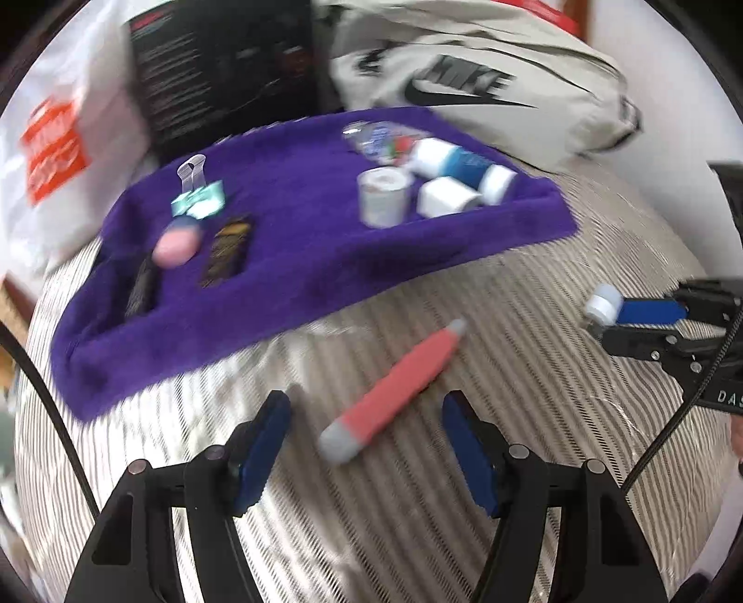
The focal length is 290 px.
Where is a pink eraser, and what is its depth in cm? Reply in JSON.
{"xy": [342, 440], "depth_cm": 10.3}
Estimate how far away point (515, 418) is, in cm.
11.4
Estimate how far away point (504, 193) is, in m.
0.168
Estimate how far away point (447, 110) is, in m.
0.238
